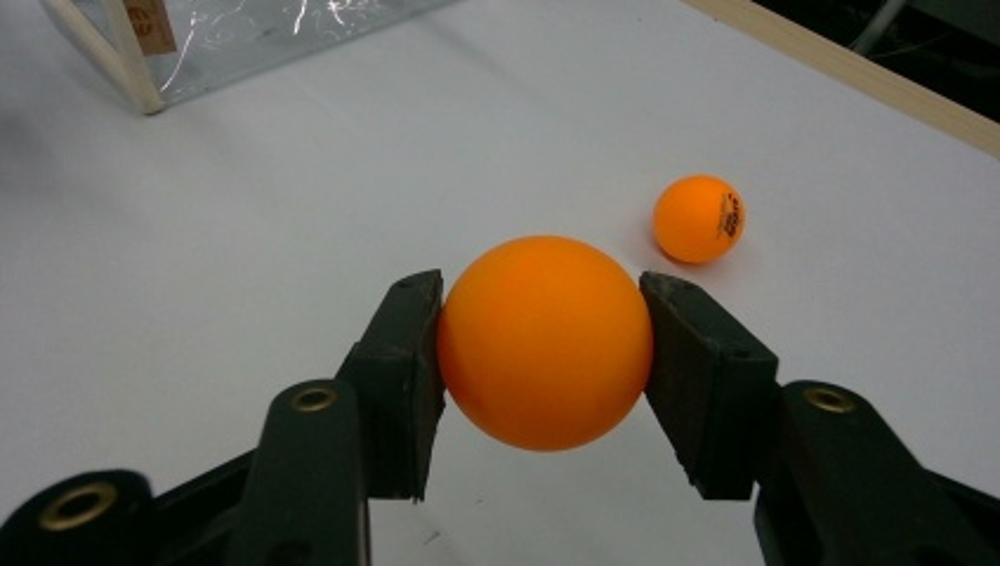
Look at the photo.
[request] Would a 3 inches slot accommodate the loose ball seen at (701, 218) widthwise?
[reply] Yes.
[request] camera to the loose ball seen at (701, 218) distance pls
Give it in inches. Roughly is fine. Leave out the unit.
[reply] 9
